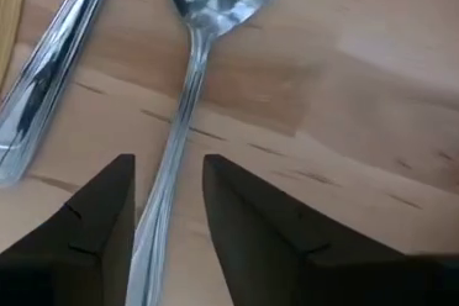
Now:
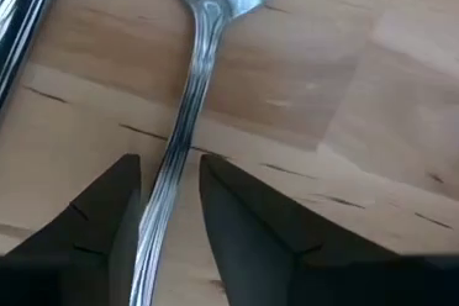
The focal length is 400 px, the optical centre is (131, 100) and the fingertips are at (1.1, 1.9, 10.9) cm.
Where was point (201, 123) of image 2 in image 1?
[197, 111]
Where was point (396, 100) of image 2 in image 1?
[362, 99]
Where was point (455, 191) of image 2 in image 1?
[423, 177]
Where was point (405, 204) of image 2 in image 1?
[378, 185]
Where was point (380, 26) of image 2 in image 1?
[342, 39]
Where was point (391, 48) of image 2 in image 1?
[355, 57]
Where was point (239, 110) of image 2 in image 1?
[228, 102]
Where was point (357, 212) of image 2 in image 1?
[334, 190]
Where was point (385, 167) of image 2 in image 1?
[357, 153]
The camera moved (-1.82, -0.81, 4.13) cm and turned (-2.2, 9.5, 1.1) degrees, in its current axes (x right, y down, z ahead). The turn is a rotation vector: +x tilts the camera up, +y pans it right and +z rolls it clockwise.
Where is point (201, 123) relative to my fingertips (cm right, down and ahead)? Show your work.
In image 1: (197, 111)
Lens distortion: small
Without the rotation = (197, 111) rotated by (2.2, -9.5, -1.1) degrees = (130, 95)
Parallax in x = 130 − 201 = -71 px
Pixels from centre = 130 − 131 = -1 px
Depth = (focal length × move right − pixels from centre × move ahead) ÷ parallax = (400 × (-1.82) − (-1) × 4.13) ÷ (-71) = (-728 − (-4.13)) ÷ (-71) = -723.87 ÷ (-71) = 10.2 cm
Right of the camera = (x − centre x) × depth ÷ focal length = (201 − 131) × 10.2 ÷ 400 = 1.8 cm
Down from the camera = (y − centre y) × depth ÷ focal length = (123 − 100) × 10.2 ÷ 400 = 0.6 cm
Offset = (right, down, depth) − fingertips = (1.8, 0.6, 10.2) − (1.1, 1.9, 10.9) = (0.7, -1.3, -0.7) cm
Between the fingers? maybe
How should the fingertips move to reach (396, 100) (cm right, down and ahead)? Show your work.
In image 1: (362, 99)
Lens distortion: small
Without the rotation = (362, 99) rotated by (2.2, -9.5, -1.1) degrees = (281, 81)
Parallax in x = 281 − 396 = -115 px
Pixels from centre = 281 − 131 = 150 px
Depth = (focal length × move right − pixels from centre × move ahead) ÷ parallax = (400 × (-1.82) − 150 × 4.13) ÷ (-115) = (-728 − 619.5) ÷ (-115) = -1347.5 ÷ (-115) = 11.7 cm
Right of the camera = (x − centre x) × depth ÷ focal length = (396 − 131) × 11.7 ÷ 400 = 7.8 cm
Down from the camera = (y − centre y) × depth ÷ focal length = (100 − 100) × 11.7 ÷ 400 = 0.0 cm
Offset = (right, down, depth) − fingertips = (7.8, 0.0, 11.7) − (1.1, 1.9, 10.9) = (6.7, -1.9, 0.8) cm
Between the fingers? no
